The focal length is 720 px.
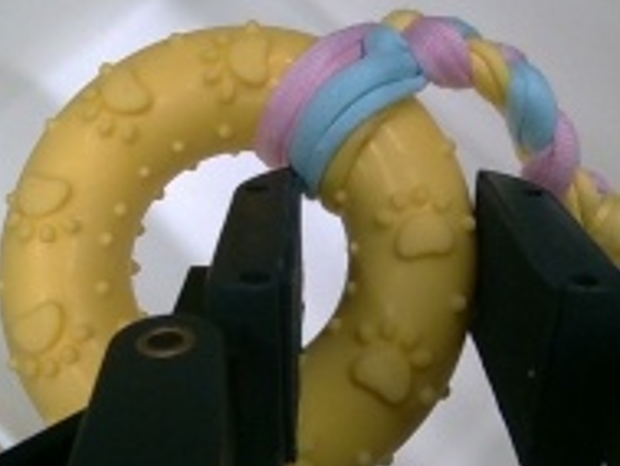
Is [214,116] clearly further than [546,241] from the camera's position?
Yes

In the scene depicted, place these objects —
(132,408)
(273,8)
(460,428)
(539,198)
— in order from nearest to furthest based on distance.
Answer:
(132,408) < (539,198) < (460,428) < (273,8)

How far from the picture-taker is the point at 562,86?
0.239 meters

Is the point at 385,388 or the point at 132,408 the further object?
the point at 385,388

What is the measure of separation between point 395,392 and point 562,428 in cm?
2.3

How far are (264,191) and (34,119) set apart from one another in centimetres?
22.3

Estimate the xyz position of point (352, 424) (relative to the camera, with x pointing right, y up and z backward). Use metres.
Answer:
(0.006, -0.025, -0.094)

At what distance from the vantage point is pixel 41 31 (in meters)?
0.279

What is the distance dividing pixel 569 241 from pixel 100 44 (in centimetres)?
25.9

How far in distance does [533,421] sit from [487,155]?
0.221m

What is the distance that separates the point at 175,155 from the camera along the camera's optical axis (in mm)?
112

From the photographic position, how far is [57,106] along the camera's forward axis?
0.959ft

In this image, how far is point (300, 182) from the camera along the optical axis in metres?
0.102

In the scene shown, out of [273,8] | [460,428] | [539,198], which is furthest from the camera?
[273,8]

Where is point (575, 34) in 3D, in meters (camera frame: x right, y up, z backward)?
(0.084, 0.062, -0.219)

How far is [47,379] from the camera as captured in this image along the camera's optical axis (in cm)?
9.9

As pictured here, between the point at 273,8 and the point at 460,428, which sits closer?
the point at 460,428

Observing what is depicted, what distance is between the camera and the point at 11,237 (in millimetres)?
103

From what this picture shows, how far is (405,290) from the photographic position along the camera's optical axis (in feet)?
0.309

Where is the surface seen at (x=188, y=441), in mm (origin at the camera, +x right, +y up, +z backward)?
(-10, -17, -58)

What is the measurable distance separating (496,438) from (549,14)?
0.149 meters

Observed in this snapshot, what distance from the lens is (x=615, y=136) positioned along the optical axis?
0.236 metres

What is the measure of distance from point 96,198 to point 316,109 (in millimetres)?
34
